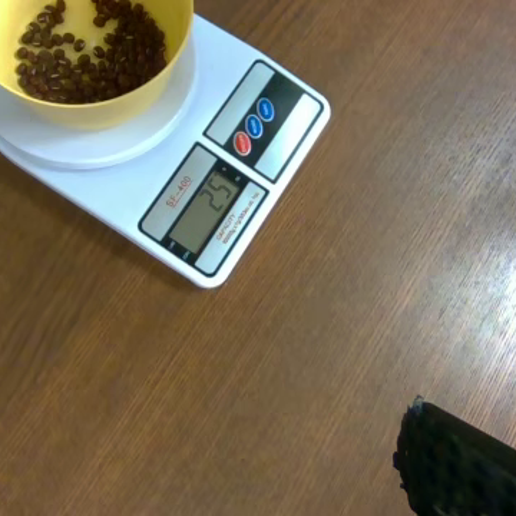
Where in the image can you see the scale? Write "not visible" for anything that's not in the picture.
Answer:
(225, 171)
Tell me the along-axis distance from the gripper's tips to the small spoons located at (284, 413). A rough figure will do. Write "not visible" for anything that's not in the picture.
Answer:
not visible
